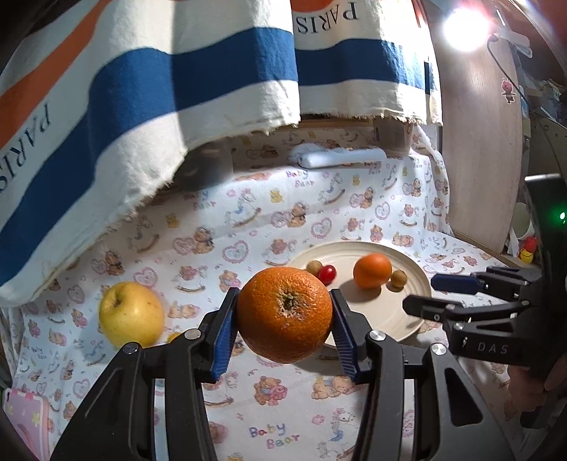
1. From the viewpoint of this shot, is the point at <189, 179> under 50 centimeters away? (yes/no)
yes
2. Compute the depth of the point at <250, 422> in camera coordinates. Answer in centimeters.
13.5 centimeters
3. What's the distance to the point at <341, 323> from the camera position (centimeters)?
8.8 centimeters
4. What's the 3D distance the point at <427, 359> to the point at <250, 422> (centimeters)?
15.8 centimeters
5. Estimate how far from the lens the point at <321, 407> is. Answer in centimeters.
14.4 centimeters
